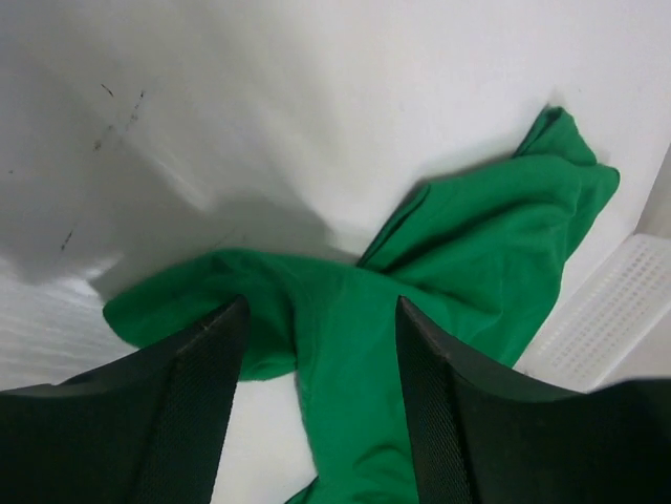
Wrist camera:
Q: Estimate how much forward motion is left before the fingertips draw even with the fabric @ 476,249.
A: Approximately 7.9 centimeters.
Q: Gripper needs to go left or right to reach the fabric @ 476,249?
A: Right.
